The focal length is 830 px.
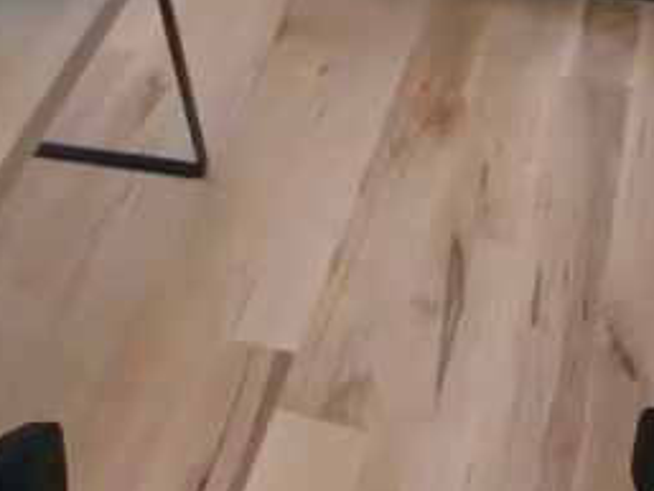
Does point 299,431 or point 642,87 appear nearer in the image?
point 299,431

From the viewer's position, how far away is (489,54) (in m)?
0.54

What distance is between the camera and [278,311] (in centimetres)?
41.5

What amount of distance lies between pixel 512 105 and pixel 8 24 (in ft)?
0.98

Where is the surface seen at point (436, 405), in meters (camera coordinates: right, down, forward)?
(0.050, 0.074, 0.377)

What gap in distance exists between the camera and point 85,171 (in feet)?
1.59

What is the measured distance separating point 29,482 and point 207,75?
1.535ft

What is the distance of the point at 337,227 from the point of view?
450 millimetres

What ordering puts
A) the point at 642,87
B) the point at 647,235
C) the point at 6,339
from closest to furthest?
the point at 6,339 < the point at 647,235 < the point at 642,87

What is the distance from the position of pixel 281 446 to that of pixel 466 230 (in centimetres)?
15.8

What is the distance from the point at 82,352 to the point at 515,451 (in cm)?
21.2

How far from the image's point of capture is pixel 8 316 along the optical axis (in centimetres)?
41.8

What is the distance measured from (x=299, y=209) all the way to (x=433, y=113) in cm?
11.0

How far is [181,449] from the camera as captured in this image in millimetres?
366

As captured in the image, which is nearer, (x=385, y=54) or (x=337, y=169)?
(x=337, y=169)

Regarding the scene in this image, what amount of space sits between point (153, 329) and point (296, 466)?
0.345 feet

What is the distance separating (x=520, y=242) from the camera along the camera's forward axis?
1.440 ft

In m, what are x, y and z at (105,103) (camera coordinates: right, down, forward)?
(-0.142, -0.090, 0.527)

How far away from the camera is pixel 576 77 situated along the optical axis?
52.4 centimetres

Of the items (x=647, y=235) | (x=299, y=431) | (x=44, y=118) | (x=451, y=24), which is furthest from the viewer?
(x=451, y=24)

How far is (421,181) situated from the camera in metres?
0.47

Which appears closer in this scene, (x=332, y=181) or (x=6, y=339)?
(x=6, y=339)

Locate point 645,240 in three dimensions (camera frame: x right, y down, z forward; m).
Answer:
(0.163, -0.002, 0.438)
